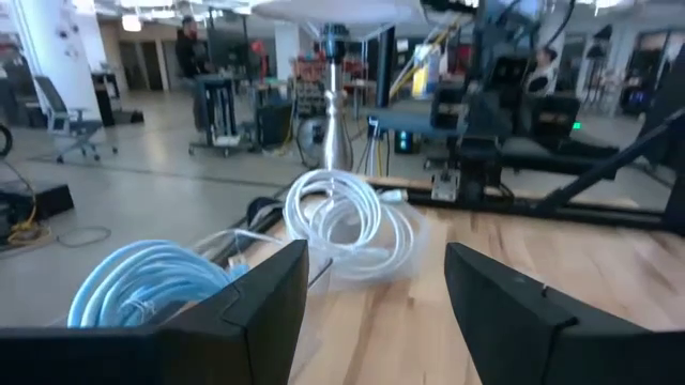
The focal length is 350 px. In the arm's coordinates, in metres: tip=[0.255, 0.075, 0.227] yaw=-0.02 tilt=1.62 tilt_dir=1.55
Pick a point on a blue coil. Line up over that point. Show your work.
Blue coil: pixel (139, 283)
Going straight down, the gripper lands: below the picture
Gap right in the picture ≈ -0.188 m
Gap up in the picture ≈ 0.160 m
Picture right, in the arm's axes = (cos(yaw), sin(yaw)) = (cos(-0.02), sin(-0.02)) = (1.000, -0.020)
Picture up, in the arm's axes = (-sin(yaw), cos(yaw)) = (0.020, 1.000)
Move = gap right × picture right + gap up × picture up = -0.188 × (1.000, -0.020) + 0.160 × (0.020, 1.000) = (-0.185, 0.164) m
Target = tip + move = (0.255, 0.075) + (-0.185, 0.164) = (0.070, 0.239) m
Distance to move = √((-0.185)² + 0.164²) = 0.247 m
Lined up already (within 0.02 m)? 0.247 ≥ 0.02, so no
